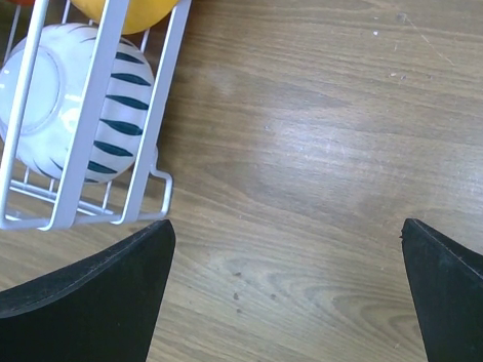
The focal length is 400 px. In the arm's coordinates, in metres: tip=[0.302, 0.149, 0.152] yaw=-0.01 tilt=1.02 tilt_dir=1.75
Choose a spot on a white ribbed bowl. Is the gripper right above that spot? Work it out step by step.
White ribbed bowl: at (66, 48)
Spot straight below the gripper: (353, 226)
Gap right in the picture ≈ -0.157 m
Gap up in the picture ≈ 0.110 m
Picture right, in the arm's axes = (cos(yaw), sin(yaw)) = (cos(-0.01), sin(-0.01)) = (1.000, -0.010)
Picture up, in the arm's axes = (-sin(yaw), cos(yaw)) = (0.010, 1.000)
Move = gap right × picture right + gap up × picture up = -0.157 × (1.000, -0.010) + 0.110 × (0.010, 1.000) = (-0.156, 0.112) m
Goal = tip + move = (0.302, 0.149) + (-0.156, 0.112) = (0.146, 0.261) m
Length of the move = √((-0.156)² + 0.112²) = 0.192 m
Lined up (within 0.02 m)? 0.192 ≥ 0.02, so no
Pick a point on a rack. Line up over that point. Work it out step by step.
Rack: at (38, 207)
Spot straight below the gripper: (353, 226)
Gap right in the picture ≈ -0.287 m
Gap up in the picture ≈ 0.019 m
Picture right, in the arm's axes = (cos(yaw), sin(yaw)) = (cos(-0.01), sin(-0.01)) = (1.000, -0.010)
Picture up, in the arm's axes = (-sin(yaw), cos(yaw)) = (0.010, 1.000)
Move = gap right × picture right + gap up × picture up = -0.287 × (1.000, -0.010) + 0.019 × (0.010, 1.000) = (-0.287, 0.022) m
Goal = tip + move = (0.302, 0.149) + (-0.287, 0.022) = (0.015, 0.171) m
Length of the move = √((-0.287)² + 0.022²) = 0.288 m
Lined up before moving (within 0.02 m)? 0.288 ≥ 0.02, so no
